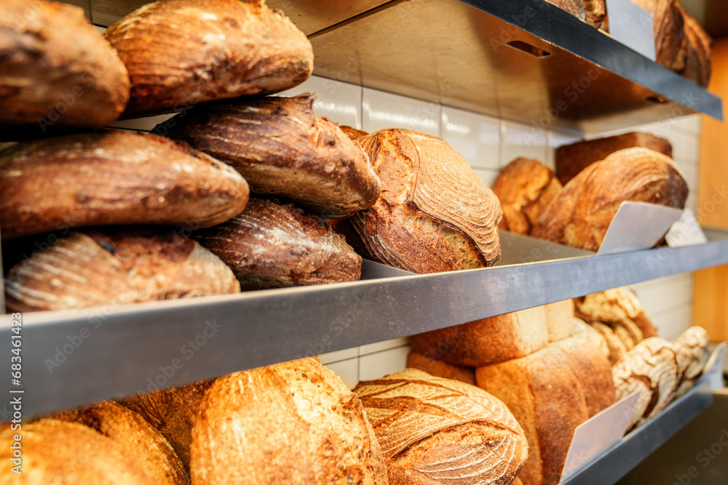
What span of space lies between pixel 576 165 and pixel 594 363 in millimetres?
916

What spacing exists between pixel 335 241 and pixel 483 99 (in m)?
1.15

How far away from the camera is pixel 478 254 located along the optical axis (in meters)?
1.00

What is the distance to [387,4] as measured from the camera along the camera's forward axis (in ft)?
3.03

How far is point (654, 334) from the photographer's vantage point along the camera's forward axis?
212 centimetres

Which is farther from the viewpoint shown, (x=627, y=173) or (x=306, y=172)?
(x=627, y=173)

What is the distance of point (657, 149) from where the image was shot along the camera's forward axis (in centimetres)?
194

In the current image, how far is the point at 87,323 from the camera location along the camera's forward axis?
434mm

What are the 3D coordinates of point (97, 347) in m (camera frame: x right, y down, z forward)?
(-0.24, 0.09, 0.44)

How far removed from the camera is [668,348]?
182 cm

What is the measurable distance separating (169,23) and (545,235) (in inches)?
50.5

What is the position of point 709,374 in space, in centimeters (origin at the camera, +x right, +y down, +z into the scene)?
(149, 57, 211)

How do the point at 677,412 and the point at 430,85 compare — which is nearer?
the point at 430,85

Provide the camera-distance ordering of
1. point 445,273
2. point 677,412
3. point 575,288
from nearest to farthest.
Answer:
point 445,273, point 575,288, point 677,412

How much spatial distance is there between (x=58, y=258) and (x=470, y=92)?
1395 mm

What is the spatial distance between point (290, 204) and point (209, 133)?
6.6 inches

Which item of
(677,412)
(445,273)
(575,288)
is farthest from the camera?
(677,412)

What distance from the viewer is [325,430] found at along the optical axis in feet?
2.41

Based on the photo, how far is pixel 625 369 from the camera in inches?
66.6

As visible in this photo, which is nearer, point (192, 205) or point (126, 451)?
point (192, 205)

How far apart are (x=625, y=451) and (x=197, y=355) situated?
1421 millimetres

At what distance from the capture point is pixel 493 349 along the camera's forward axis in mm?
1366

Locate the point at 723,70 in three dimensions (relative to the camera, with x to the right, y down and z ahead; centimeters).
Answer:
(219, -105, 298)
